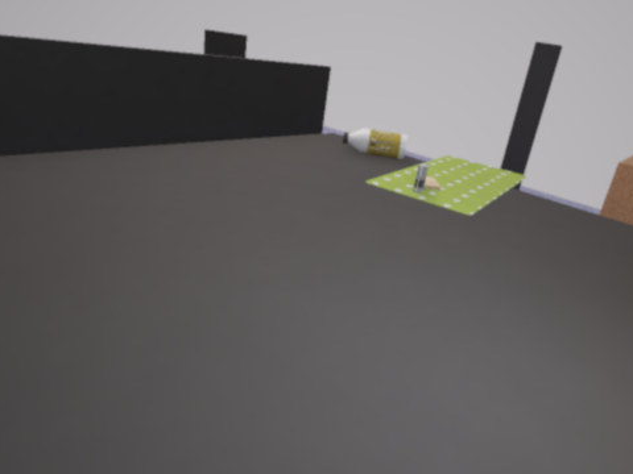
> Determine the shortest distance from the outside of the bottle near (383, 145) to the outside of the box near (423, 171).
9 inches.
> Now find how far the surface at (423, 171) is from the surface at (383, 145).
11 inches.
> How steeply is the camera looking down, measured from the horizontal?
23 degrees.
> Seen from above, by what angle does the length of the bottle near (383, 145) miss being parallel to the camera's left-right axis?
6 degrees.
